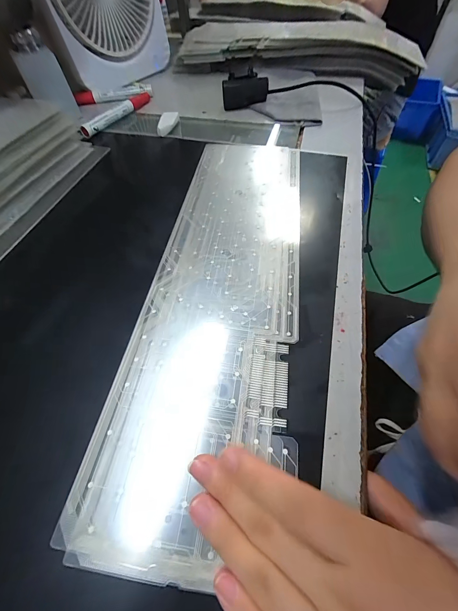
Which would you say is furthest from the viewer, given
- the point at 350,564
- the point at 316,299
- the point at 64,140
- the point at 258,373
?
the point at 64,140

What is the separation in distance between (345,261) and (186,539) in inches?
9.11

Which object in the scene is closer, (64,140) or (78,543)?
(78,543)

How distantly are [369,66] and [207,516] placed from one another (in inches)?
26.93

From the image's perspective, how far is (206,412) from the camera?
0.170 metres

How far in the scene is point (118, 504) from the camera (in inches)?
5.75

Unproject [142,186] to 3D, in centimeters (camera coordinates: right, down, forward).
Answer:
(-14.1, -19.5, 42.5)

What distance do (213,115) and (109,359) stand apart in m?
0.408

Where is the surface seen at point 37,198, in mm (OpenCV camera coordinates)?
(-218, -121, 296)

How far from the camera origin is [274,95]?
408 mm

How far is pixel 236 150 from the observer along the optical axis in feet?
1.128

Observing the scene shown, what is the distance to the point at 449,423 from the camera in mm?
121

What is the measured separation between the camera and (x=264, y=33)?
47.1cm

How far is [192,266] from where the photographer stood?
0.239 meters

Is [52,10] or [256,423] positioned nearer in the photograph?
[256,423]

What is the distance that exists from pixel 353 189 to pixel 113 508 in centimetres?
35.0

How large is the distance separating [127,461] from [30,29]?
52.7 cm

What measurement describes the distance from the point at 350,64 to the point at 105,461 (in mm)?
679

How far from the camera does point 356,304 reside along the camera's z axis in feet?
0.699

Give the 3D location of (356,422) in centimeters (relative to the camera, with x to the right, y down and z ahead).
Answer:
(8.1, 7.5, 16.6)

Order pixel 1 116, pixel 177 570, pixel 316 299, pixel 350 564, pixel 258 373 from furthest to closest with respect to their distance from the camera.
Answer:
pixel 1 116 → pixel 316 299 → pixel 258 373 → pixel 177 570 → pixel 350 564

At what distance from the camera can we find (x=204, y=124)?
400mm
